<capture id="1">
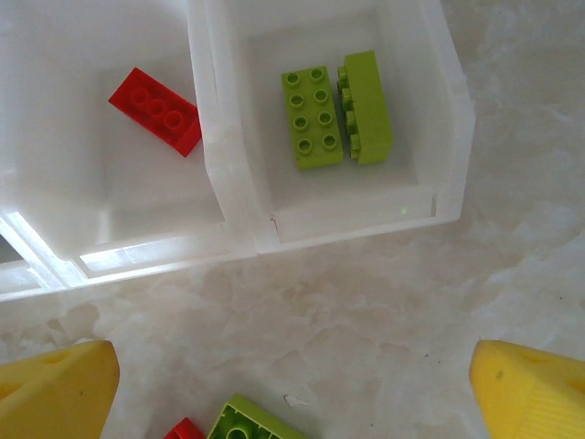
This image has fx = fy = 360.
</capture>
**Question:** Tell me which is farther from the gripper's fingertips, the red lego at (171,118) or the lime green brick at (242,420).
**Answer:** the red lego

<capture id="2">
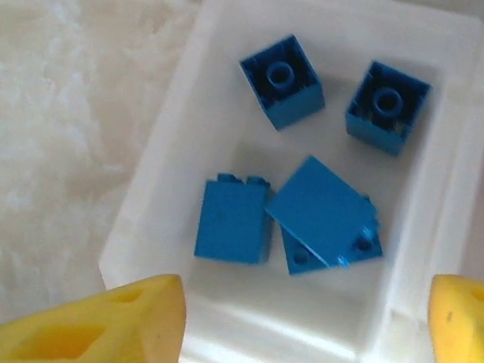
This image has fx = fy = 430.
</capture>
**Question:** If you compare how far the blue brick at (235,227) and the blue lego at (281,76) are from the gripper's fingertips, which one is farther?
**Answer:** the blue lego

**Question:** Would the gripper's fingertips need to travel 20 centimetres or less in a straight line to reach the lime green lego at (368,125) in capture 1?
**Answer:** yes

